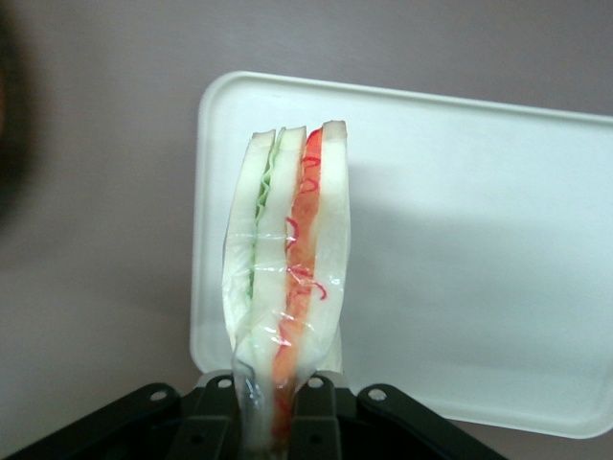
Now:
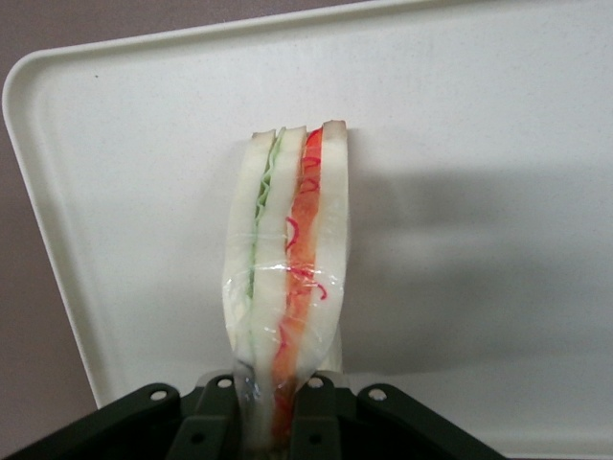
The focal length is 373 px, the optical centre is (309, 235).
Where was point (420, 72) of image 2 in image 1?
[503, 151]
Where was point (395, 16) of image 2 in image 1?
[496, 112]
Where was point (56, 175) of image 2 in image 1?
[219, 157]
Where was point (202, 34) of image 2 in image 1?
[366, 89]
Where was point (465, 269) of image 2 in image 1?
[496, 288]
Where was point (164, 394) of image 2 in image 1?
on the gripper
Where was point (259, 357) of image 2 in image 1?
moved
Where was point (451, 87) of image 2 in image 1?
[519, 166]
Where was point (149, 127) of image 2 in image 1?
hidden
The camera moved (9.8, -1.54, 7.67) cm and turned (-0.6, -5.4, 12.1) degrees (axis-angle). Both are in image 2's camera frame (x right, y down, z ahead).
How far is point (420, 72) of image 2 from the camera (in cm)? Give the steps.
Same point in image 1: (503, 151)
Lens distortion: small
With the camera's turn undone = (503, 151) rotated by (0.6, 5.4, -12.1) degrees = (526, 97)
Parallax in x = 526 - 420 = 106 px
Pixels from centre = 526 - 309 = 217 px
Depth = (focal length * move right - pixels from centre * move ahead) / parallax = (373 * 9.8 - 217 * 7.67) / 106 = (3655.4 - 1664.39) / 106 = 1991.01 / 106 = 18.8 cm
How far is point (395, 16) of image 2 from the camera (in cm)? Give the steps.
Same point in image 1: (496, 112)
Lens distortion: small
With the camera's turn undone = (496, 112) rotated by (0.6, 5.4, -12.1) degrees = (510, 59)
Parallax in x = 510 - 395 = 115 px
Pixels from centre = 510 - 309 = 201 px
Depth = (focal length * move right - pixels from centre * move ahead) / parallax = (373 * 9.8 - 201 * 7.67) / 115 = (3655.4 - 1541.67) / 115 = 2113.73 / 115 = 18.4 cm
